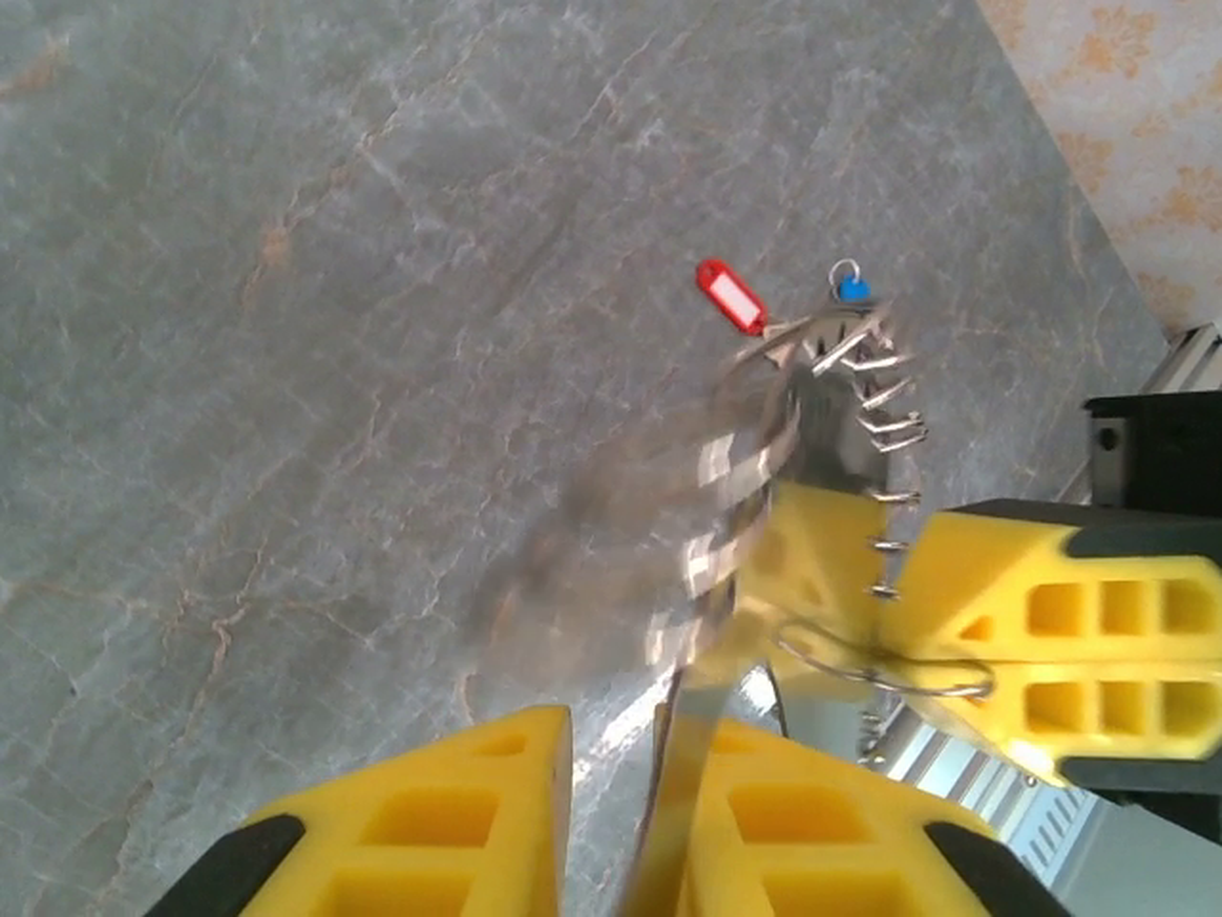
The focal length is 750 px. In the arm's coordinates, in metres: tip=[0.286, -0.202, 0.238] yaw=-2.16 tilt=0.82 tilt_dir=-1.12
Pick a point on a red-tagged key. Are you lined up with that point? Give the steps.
Red-tagged key: pixel (732, 297)
Where the gripper would land if lowered straight down: (339, 671)
Offset right in the image ≈ 0.188 m
Offset up in the image ≈ 0.190 m
Image right, in the arm's axes = (cos(yaw), sin(yaw)) = (cos(-2.16), sin(-2.16)) = (-0.556, -0.831)
Image up, in the arm's axes = (-sin(yaw), cos(yaw)) = (0.831, -0.556)
Move = offset right · image right + offset up · image up = 0.188 · (-0.556, -0.831) + 0.190 · (0.831, -0.556) = (0.053, -0.262) m
Target = tip + move = (0.286, -0.202) + (0.053, -0.262) = (0.339, -0.464) m
Length of the move = √(0.053² + (-0.262)²) = 0.267 m
Lined up (within 0.02 m)? 0.267 ≥ 0.02, so no
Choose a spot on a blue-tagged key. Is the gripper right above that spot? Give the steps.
Blue-tagged key: pixel (850, 291)
Where the gripper would land if lowered straight down: (339, 671)
Offset right in the image ≈ 0.272 m
Offset up in the image ≈ 0.210 m
Image right, in the arm's axes = (cos(yaw), sin(yaw)) = (cos(-2.16), sin(-2.16)) = (-0.556, -0.831)
Image up, in the arm's axes = (-sin(yaw), cos(yaw)) = (0.831, -0.556)
Move = offset right · image right + offset up · image up = 0.272 · (-0.556, -0.831) + 0.210 · (0.831, -0.556) = (0.023, -0.343) m
Target = tip + move = (0.286, -0.202) + (0.023, -0.343) = (0.309, -0.545) m
Length of the move = √(0.023² + (-0.343)²) = 0.344 m
Lined up (within 0.02 m)? 0.344 ≥ 0.02, so no
